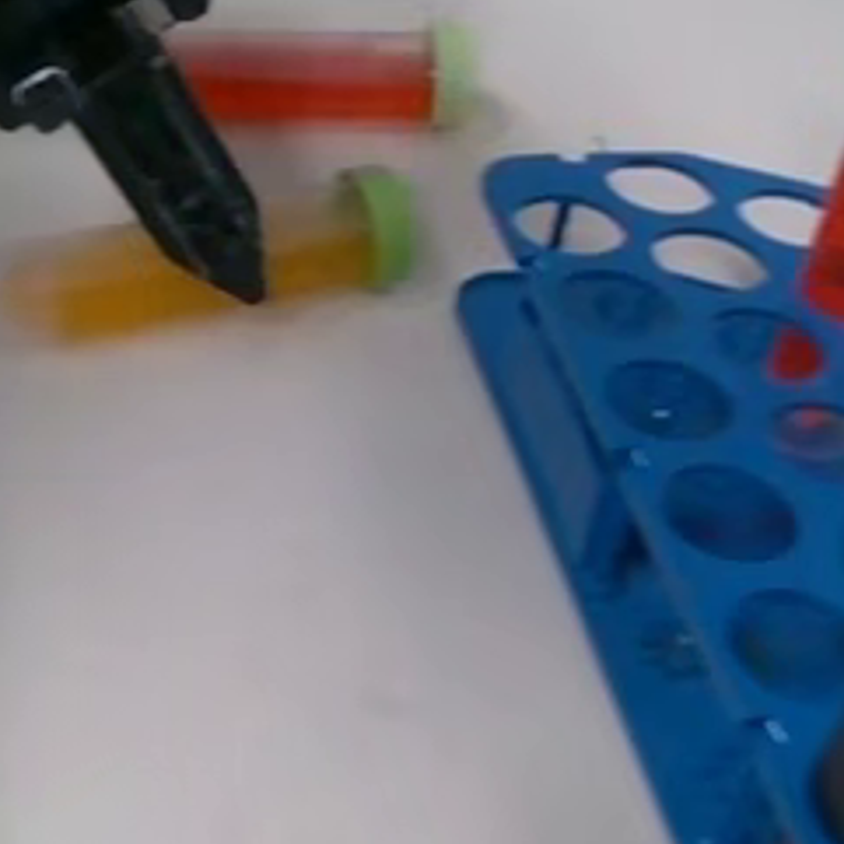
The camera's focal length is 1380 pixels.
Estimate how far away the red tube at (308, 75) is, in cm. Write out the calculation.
True size ≈ 3.0 cm
Edges: (308, 36), (308, 127)
Size in pixels = 127 - 36 = 91 px
Distance from the camera = focal length × true size / size in pixels = 1380 × 3.0 / 91 = 45.5 cm
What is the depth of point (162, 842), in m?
0.260
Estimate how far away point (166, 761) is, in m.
0.274
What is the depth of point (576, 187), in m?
0.363
